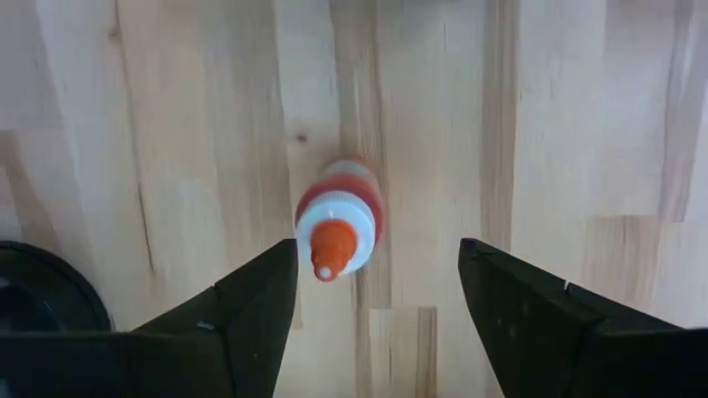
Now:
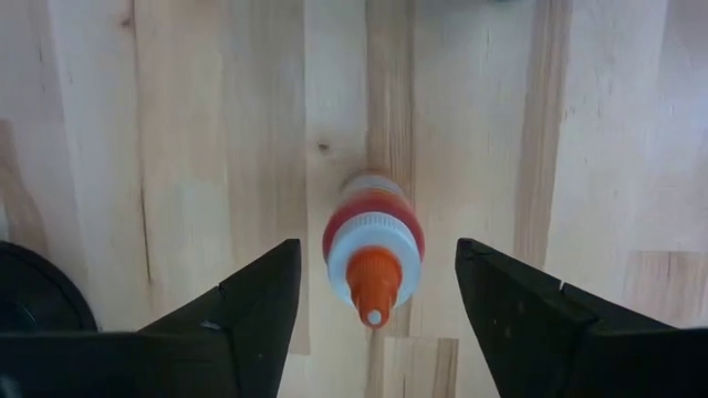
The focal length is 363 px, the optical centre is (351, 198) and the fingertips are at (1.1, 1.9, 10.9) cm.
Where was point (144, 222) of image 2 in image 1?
[143, 218]
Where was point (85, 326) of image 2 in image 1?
[99, 316]
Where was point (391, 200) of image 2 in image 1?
[359, 183]
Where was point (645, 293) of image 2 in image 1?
[604, 258]
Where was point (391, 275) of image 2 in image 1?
[347, 243]
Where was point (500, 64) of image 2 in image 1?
[457, 55]
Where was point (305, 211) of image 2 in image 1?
[289, 199]
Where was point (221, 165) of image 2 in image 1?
[210, 161]
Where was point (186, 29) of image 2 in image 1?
[169, 36]
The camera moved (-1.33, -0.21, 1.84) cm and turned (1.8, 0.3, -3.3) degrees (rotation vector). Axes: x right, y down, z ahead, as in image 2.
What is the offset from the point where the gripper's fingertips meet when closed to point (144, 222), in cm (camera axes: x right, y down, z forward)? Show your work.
In image 1: (143, 218)
Lens distortion: small
Corrected for the turn = (143, 218) rotated by (-1.8, -0.3, 3.3) degrees = (139, 217)
Disparity in x = 139 - 144 = -5 px, too small to triangulate
Depth by eye ~ 20.4 cm
Right of the camera ~ -11.8 cm
Down from the camera ~ 1.4 cm
From the fingertips = (right, down, depth) - fingertips = (-11.8, 1.4, 20.4) - (1.1, 1.9, 10.9) = (-12.9, -0.5, 9.5) cm
Would closing now pinch that exact spot? no
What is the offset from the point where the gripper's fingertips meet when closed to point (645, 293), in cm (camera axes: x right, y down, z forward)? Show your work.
In image 1: (604, 258)
Lens distortion: small
Corrected for the turn = (604, 258) rotated by (-1.8, -0.3, 3.3) degrees = (599, 284)
Disparity in x = 599 - 645 = -46 px
Pixels from centre = 599 - 351 = 248 px
Depth = (focal length * move right - pixels from centre * move ahead) / disparity = (363 * (-1.33) - 248 * 1.84) / (-46) = (-482.79 - 456.32) / (-46) = -939.11 / (-46) = 20.4 cm
Right of the camera ~ 16.8 cm
Down from the camera ~ 5.5 cm
From the fingertips = (right, down, depth) - fingertips = (16.8, 5.5, 20.4) - (1.1, 1.9, 10.9) = (15.7, 3.6, 9.5) cm
Would closing now pinch that exact spot? no
